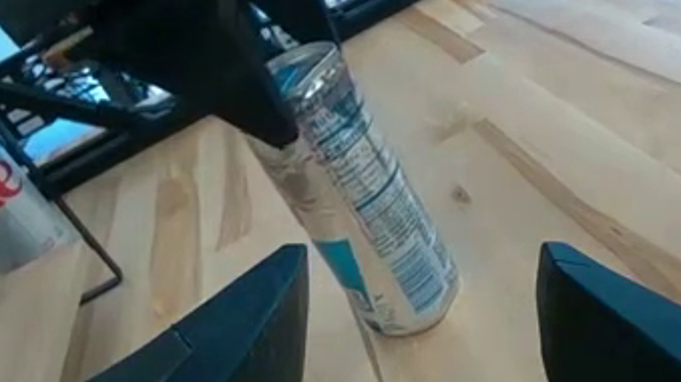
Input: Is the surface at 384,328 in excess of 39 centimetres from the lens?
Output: no
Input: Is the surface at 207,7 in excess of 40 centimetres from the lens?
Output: no
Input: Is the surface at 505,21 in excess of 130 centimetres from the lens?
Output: no
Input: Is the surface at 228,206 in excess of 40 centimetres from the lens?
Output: yes
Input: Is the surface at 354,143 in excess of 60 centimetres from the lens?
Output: no
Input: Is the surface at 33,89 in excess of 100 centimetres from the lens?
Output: no
